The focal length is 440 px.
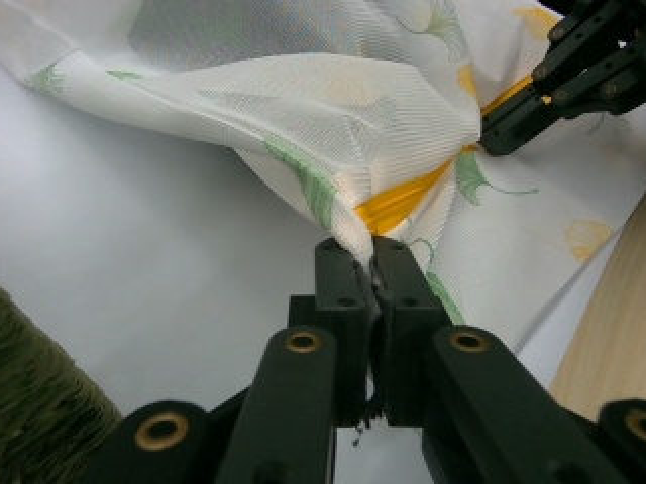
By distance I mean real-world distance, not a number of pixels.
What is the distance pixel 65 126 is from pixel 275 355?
21.6 cm

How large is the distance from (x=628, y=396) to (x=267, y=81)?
0.693 feet

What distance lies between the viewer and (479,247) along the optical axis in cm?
23.1

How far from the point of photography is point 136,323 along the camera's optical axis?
0.170m

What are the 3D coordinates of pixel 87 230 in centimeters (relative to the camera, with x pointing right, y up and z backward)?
(-10.3, 0.5, -19.0)

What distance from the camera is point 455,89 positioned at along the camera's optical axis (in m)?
0.212

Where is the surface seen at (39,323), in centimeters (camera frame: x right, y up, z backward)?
(-10.6, -3.1, -16.2)

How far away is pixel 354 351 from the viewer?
7.8 cm

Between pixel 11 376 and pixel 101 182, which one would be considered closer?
pixel 11 376

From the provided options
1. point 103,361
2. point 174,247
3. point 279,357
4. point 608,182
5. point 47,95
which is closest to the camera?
point 279,357

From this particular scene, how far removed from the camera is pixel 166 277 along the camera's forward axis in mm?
184

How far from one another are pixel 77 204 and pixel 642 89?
0.264m

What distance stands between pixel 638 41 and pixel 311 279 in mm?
184

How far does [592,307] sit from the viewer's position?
22.8cm

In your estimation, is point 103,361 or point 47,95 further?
point 47,95

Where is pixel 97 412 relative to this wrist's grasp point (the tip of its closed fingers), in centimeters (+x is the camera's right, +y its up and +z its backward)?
(-6.9, -3.8, 0.0)

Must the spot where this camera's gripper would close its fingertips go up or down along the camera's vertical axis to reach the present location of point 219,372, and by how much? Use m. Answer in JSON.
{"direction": "down", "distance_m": 0.043}

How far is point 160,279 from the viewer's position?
0.600 ft

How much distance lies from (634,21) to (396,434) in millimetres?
223

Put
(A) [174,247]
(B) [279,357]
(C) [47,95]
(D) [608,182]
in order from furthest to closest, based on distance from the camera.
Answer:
(D) [608,182] → (C) [47,95] → (A) [174,247] → (B) [279,357]

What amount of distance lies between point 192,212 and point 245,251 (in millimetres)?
32

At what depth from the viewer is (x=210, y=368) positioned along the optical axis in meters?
0.165

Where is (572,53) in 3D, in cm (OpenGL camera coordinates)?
(12.7, 9.6, -22.1)

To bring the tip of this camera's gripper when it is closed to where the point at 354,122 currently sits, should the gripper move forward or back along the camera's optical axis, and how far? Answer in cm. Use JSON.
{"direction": "forward", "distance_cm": 3.2}

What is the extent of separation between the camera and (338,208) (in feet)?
0.337

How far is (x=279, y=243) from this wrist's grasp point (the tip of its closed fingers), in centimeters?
9.9

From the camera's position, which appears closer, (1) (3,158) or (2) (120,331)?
(2) (120,331)
